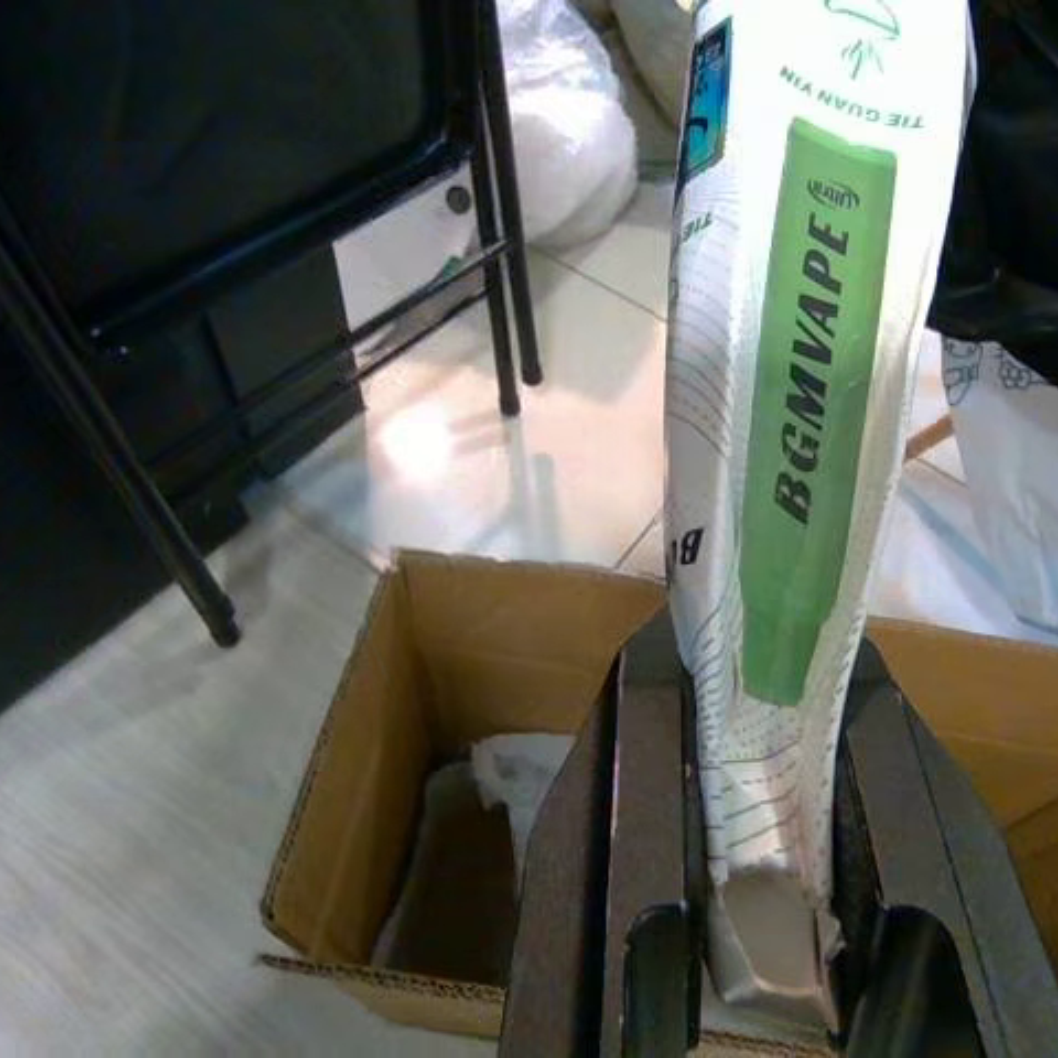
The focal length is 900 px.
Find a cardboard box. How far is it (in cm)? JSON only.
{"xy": [437, 695], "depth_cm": 55.3}
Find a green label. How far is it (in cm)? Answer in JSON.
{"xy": [838, 186], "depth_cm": 7.1}
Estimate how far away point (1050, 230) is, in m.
0.58
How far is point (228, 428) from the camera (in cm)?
79.3
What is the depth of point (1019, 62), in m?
0.60
